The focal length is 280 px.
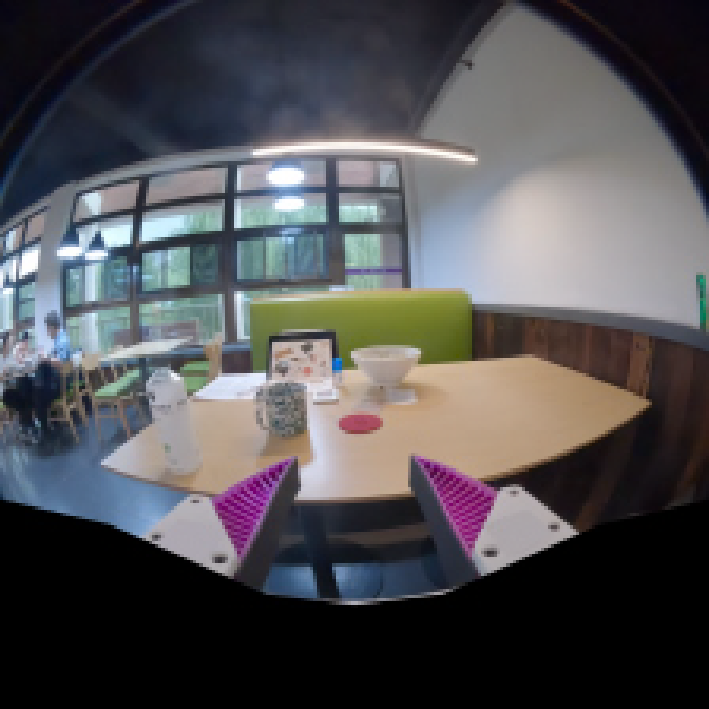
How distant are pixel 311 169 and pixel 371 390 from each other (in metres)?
3.48

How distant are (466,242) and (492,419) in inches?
77.81

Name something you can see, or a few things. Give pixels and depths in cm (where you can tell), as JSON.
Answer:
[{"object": "chair", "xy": [115, 387]}, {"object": "dark framed screen", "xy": [302, 356], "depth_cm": 96.2}, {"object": "small pink coaster", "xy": [359, 422], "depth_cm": 56.1}, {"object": "light wooden table", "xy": [476, 419], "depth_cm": 53.6}, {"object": "clear container", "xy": [175, 428]}, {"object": "patterned mug", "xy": [283, 406], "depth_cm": 49.4}]

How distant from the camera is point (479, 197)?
1.71 m

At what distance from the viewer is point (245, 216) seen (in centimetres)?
298.7

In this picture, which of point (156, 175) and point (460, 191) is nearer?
point (460, 191)

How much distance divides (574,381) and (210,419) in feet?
3.55

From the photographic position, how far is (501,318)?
131.5 cm

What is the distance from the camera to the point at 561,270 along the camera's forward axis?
1.05 metres

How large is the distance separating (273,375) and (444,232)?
7.545 feet

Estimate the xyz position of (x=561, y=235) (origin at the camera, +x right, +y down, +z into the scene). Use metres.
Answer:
(1.032, -0.588, 0.993)

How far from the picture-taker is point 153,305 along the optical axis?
283.3 cm

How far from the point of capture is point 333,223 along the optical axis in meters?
3.27

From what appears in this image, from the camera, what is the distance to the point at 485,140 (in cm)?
137.0

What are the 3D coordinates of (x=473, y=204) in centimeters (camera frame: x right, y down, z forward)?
(93.1, -118.5, 182.7)

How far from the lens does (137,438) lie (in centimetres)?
43.5

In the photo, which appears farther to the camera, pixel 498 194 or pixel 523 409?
pixel 498 194

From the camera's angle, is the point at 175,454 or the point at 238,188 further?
the point at 238,188
